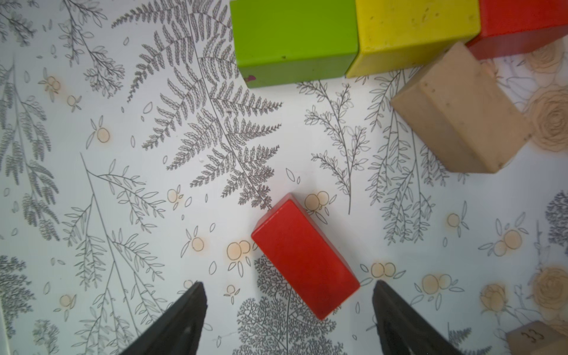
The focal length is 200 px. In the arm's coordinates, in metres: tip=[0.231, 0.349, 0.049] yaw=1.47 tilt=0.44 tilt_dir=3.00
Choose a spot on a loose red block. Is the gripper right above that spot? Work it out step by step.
Loose red block: pixel (303, 255)
Where the gripper would land: (287, 278)
Offset right in the image ≈ 0.009 m
Offset up in the image ≈ 0.012 m
Image right, in the arm's axes = (cos(yaw), sin(yaw)) = (cos(1.47), sin(1.47)) = (0.101, 0.995)
Image up, in the arm's axes = (-sin(yaw), cos(yaw)) = (-0.995, 0.101)
Move = offset right × image right + offset up × image up = 0.009 × (0.101, 0.995) + 0.012 × (-0.995, 0.101) = (-0.011, 0.010) m
New position = tip + move = (0.231, 0.349) + (-0.011, 0.010) = (0.220, 0.359) m
Length of the move = √((-0.011)² + 0.010²) = 0.015 m
Lined up (within 0.02 m)? 0.015 < 0.02, so yes
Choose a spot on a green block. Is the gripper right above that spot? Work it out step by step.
Green block: pixel (291, 39)
Where the gripper would land: (287, 278)
Offset right in the image ≈ 0.000 m
Offset up in the image ≈ 0.115 m
Image right, in the arm's axes = (cos(yaw), sin(yaw)) = (cos(1.47), sin(1.47)) = (0.101, 0.995)
Image up, in the arm's axes = (-sin(yaw), cos(yaw)) = (-0.995, 0.101)
Move = offset right × image right + offset up × image up = 0.000 × (0.101, 0.995) + 0.115 × (-0.995, 0.101) = (-0.114, 0.012) m
New position = tip + move = (0.231, 0.349) + (-0.114, 0.012) = (0.117, 0.361) m
Length of the move = √((-0.114)² + 0.012²) = 0.115 m
Lined up (within 0.02 m)? 0.115 ≥ 0.02, so no
